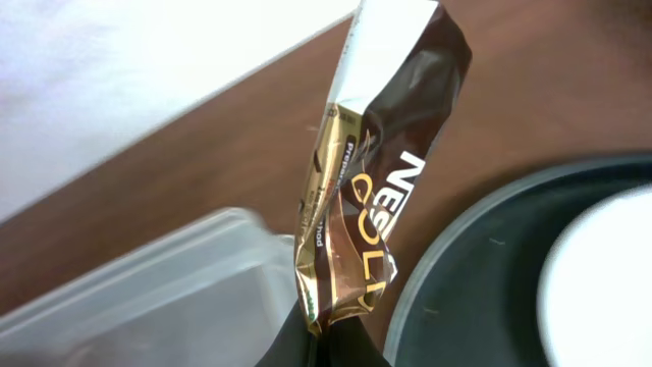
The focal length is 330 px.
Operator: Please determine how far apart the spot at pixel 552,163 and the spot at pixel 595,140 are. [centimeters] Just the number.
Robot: 3.7
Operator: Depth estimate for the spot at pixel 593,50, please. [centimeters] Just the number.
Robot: 28.0
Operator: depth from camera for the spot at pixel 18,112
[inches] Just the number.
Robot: 13.5
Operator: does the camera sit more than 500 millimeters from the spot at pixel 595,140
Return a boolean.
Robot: false
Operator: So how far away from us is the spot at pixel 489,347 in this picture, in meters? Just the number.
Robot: 0.232
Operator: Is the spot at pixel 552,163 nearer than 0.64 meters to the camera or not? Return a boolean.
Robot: true
